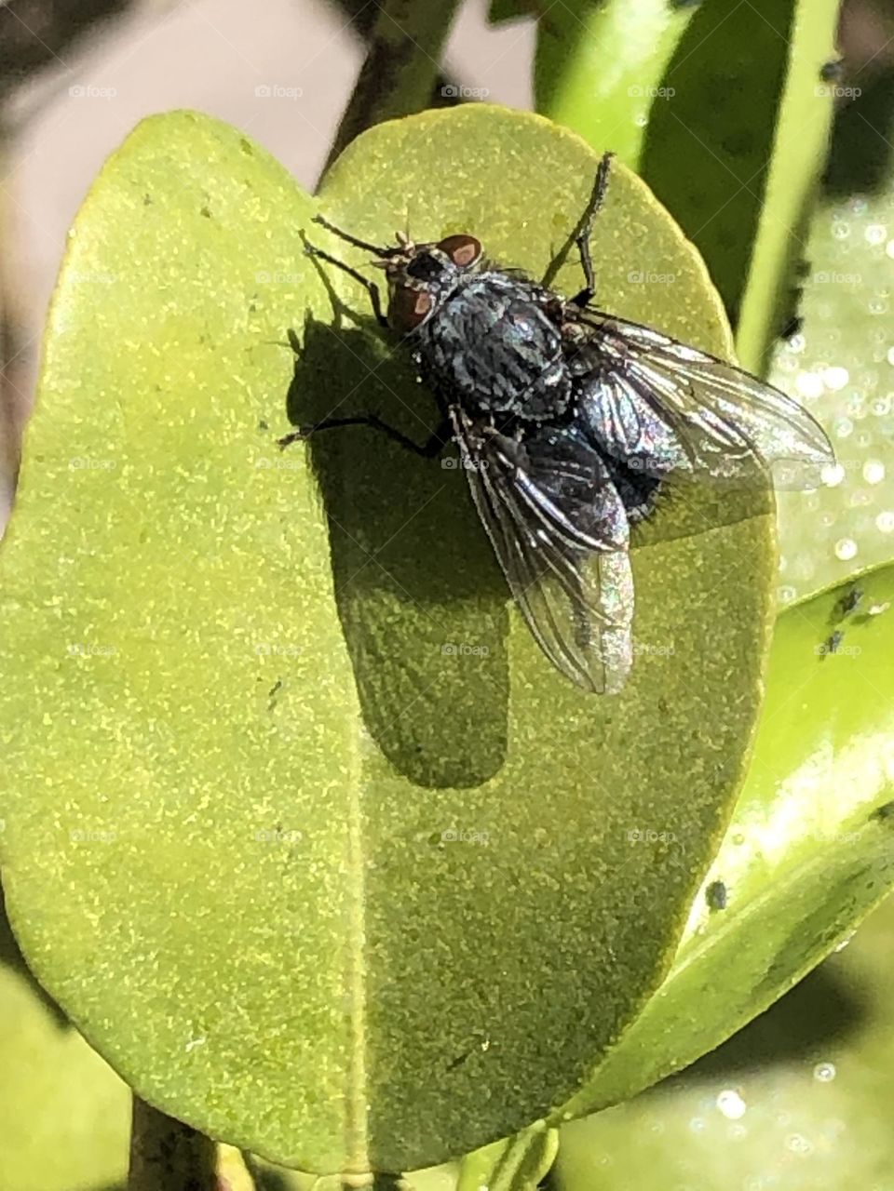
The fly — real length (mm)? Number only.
13
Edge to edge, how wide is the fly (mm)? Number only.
8
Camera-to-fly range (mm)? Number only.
73
